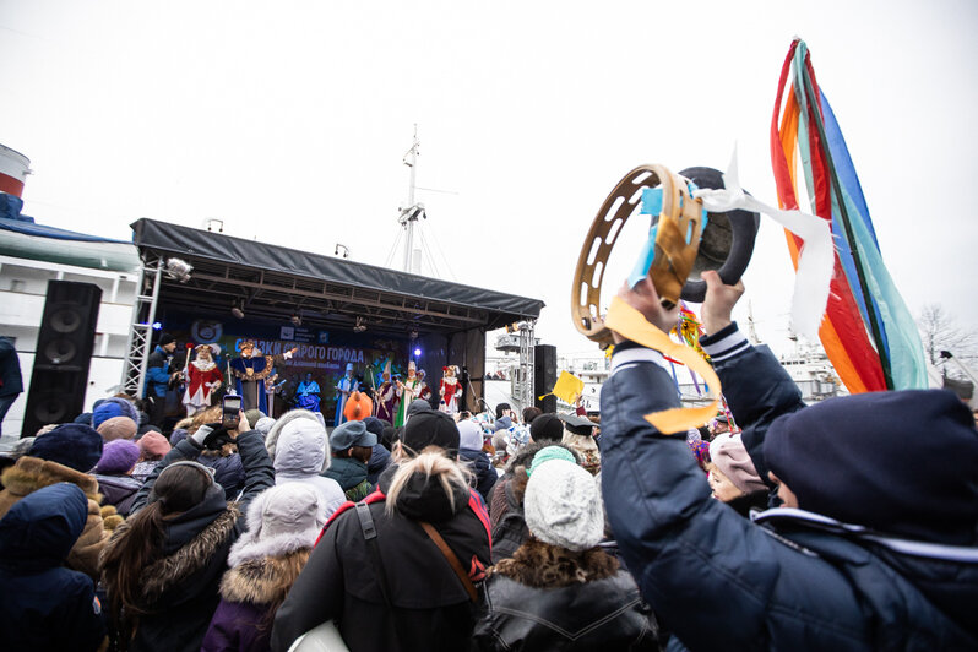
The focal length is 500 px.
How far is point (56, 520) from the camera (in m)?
1.523
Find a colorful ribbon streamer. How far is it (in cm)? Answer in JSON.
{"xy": [857, 262], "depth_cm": 126.5}
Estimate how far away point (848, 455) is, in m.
0.786
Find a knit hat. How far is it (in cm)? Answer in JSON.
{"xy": [563, 504], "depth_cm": 131.0}
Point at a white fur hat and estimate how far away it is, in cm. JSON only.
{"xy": [280, 522], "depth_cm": 161.2}
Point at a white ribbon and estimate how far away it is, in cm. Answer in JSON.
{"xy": [808, 255], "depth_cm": 97.7}
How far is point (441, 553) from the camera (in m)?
1.392
